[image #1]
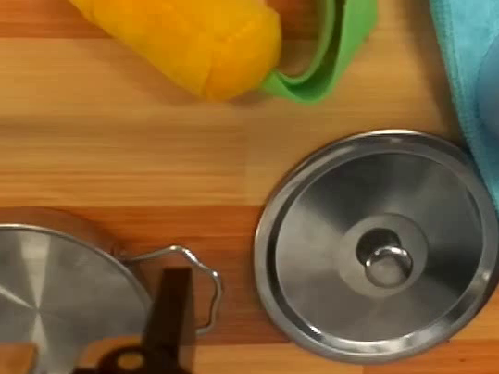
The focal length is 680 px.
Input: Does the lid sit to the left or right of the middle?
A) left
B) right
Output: B) right
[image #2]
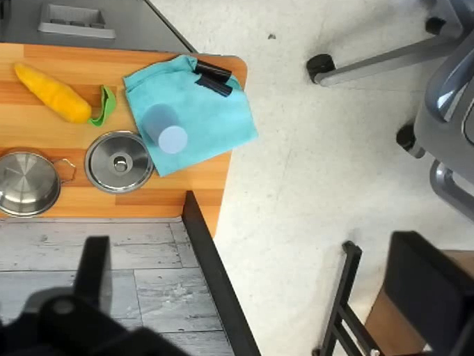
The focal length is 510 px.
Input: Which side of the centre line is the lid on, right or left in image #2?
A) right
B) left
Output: B) left
